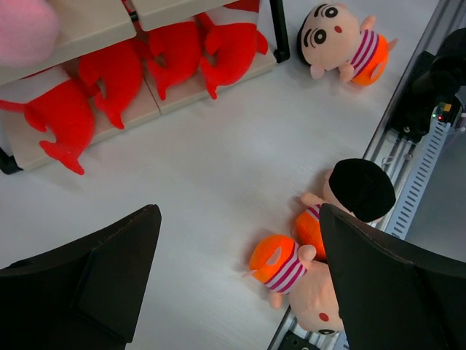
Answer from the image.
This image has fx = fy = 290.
In a straight line, how far is the doll near (332, 40) from the fingertips? Answer: 0.430 metres
Am I, at my fingertips, closer than 0.5 metres to the pink plush near (30, 25)? Answer: yes
